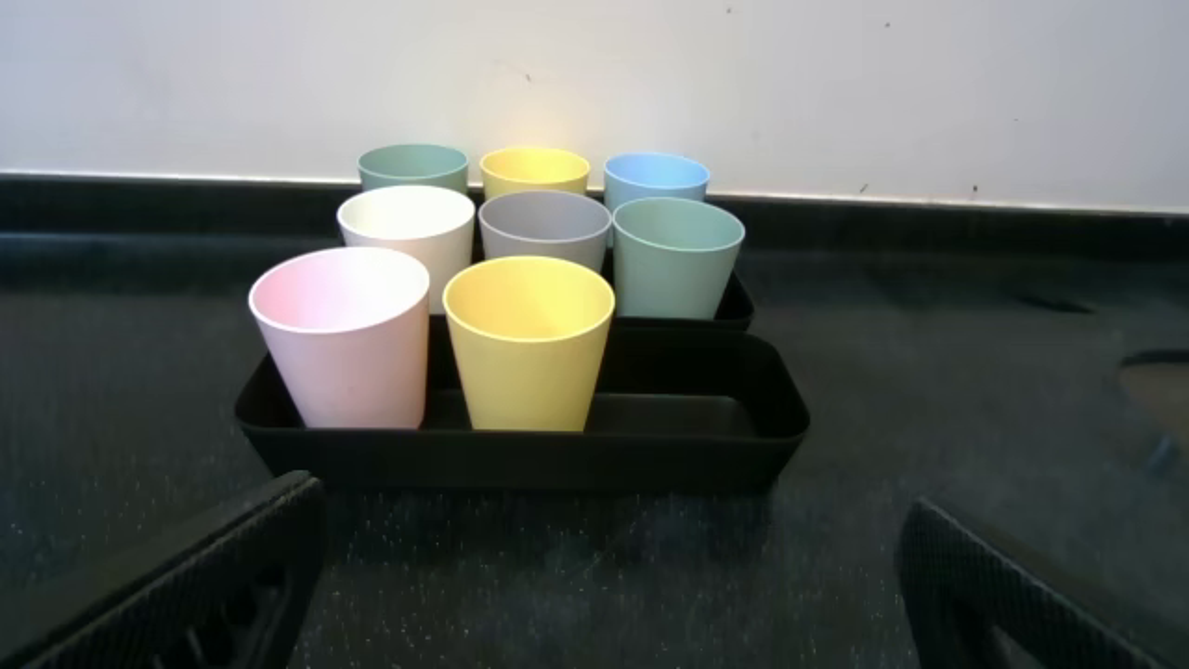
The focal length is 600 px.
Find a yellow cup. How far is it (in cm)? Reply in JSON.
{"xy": [530, 305], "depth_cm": 29.3}
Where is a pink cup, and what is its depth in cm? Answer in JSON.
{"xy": [340, 300], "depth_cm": 29.6}
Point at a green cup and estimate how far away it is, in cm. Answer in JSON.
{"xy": [679, 222], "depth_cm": 37.7}
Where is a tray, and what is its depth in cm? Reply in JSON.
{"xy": [699, 417], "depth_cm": 33.8}
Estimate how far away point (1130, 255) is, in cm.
54.4
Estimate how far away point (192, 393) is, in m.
0.33
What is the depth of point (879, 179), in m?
0.50
